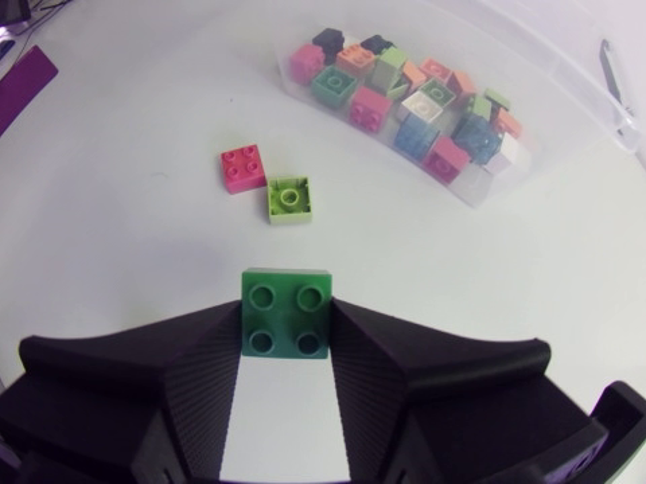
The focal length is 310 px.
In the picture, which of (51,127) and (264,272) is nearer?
(264,272)

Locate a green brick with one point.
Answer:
(287, 313)

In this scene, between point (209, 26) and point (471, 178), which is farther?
point (209, 26)

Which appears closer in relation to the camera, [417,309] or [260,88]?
[417,309]

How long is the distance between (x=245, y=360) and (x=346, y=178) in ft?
0.55

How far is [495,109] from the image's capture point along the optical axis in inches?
6.02

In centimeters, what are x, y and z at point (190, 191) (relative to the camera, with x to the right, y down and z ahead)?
(-11.4, -4.3, 24.4)

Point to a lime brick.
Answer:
(291, 199)

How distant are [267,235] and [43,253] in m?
0.24

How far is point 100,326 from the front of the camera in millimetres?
204

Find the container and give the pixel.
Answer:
[557, 84]

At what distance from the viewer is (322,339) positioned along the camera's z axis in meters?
0.10

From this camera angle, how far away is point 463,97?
0.536ft

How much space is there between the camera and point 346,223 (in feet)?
0.81

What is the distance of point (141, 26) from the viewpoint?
322 mm

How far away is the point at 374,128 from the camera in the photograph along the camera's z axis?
25.6 centimetres

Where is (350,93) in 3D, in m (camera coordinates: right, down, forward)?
(0.025, -0.121, 0.230)

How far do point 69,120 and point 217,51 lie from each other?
0.696 feet

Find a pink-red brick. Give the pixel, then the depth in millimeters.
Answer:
(241, 170), 233 millimeters

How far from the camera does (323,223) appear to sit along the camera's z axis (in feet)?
0.80

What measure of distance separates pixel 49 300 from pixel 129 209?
13.0 centimetres
